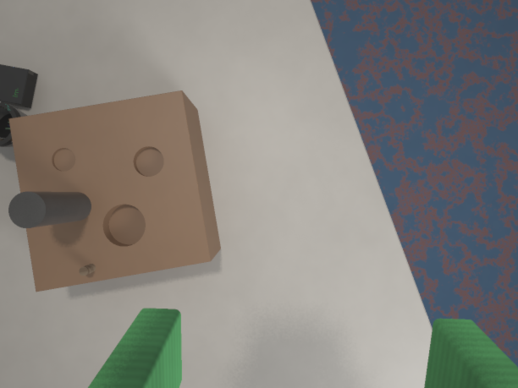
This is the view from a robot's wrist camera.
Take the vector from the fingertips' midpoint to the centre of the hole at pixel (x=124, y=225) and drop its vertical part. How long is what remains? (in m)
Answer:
approximately 0.15 m
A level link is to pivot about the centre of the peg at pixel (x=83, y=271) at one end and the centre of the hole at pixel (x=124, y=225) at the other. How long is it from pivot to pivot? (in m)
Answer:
approximately 0.05 m
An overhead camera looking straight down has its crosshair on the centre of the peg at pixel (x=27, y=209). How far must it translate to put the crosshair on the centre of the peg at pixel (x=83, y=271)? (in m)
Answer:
approximately 0.06 m
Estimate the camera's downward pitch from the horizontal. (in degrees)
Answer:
approximately 89 deg
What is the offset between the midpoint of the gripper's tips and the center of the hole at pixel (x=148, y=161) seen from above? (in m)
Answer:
approximately 0.14 m
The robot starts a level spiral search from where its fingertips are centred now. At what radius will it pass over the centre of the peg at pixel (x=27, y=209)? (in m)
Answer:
approximately 0.19 m
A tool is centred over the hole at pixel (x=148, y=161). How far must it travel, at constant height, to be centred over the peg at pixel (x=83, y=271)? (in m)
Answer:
approximately 0.12 m
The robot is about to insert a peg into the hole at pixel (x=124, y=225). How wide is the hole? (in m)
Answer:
approximately 0.04 m
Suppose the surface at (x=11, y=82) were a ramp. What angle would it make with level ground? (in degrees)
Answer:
approximately 0 deg
